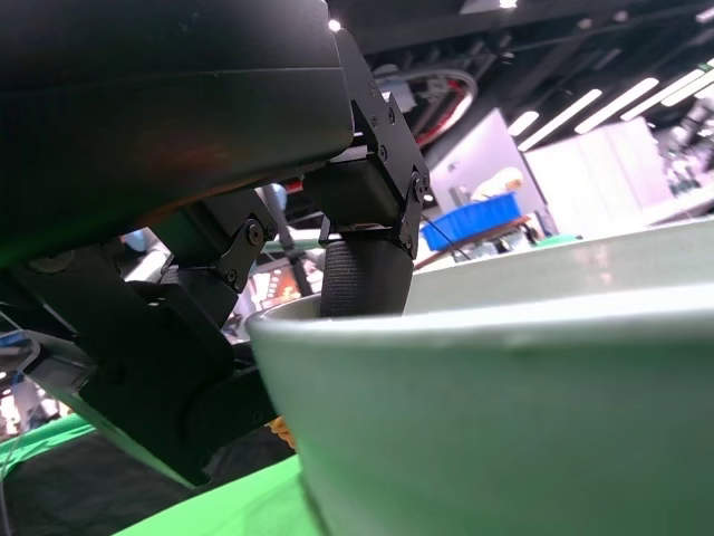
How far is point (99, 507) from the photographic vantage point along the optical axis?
68.5 centimetres

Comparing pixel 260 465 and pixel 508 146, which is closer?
pixel 260 465

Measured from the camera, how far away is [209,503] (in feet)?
1.249

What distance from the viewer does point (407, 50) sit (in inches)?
142.14

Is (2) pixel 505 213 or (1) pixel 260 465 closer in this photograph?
(1) pixel 260 465

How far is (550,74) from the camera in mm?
4530

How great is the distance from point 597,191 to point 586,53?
1.577 metres

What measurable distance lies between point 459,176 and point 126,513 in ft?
4.227

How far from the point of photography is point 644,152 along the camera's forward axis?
395.2cm

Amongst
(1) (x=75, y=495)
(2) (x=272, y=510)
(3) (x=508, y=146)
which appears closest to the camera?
(2) (x=272, y=510)

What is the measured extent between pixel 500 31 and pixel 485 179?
3103 mm

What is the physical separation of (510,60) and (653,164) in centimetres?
163.5

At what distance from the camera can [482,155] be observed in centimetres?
139.7

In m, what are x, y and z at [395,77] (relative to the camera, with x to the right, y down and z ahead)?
(0.257, -1.613, 3.688)

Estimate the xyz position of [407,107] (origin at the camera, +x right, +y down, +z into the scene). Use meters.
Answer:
(0.379, -1.430, 3.887)

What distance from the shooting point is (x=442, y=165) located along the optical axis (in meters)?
1.574

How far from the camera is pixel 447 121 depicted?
4.590 m

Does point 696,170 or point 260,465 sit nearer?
point 260,465

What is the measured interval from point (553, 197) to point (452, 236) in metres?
3.329

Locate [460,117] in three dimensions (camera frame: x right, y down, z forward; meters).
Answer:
(1.017, -1.615, 4.679)

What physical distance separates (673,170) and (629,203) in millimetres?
1880

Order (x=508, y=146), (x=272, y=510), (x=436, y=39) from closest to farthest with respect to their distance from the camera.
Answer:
(x=272, y=510), (x=508, y=146), (x=436, y=39)

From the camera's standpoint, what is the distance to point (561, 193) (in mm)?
3935
